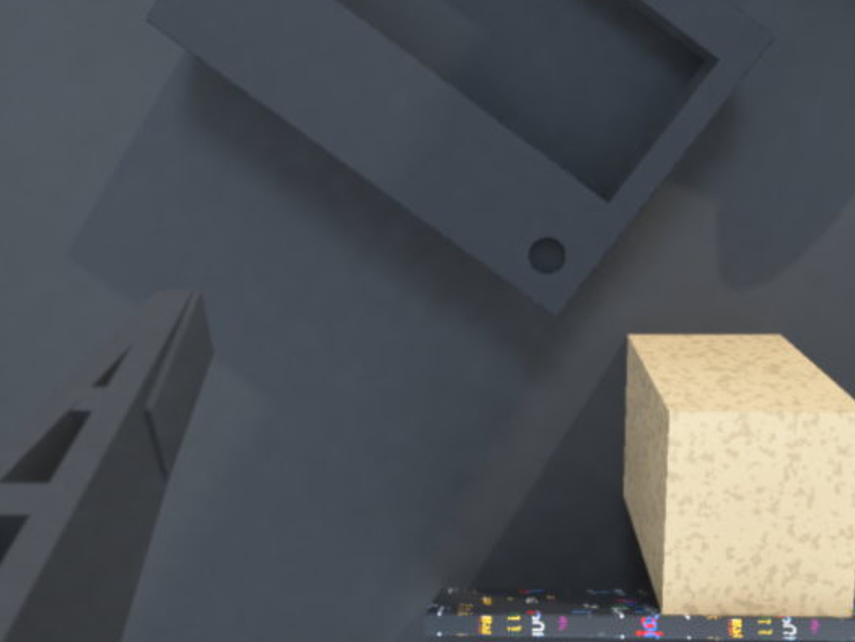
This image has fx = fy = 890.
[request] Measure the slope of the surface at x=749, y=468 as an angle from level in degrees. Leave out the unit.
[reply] 0
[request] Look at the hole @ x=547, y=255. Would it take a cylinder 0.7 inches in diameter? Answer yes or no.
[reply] No
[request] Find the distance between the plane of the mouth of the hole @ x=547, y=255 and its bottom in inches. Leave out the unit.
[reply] 0.2
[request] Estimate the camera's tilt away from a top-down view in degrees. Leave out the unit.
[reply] 16
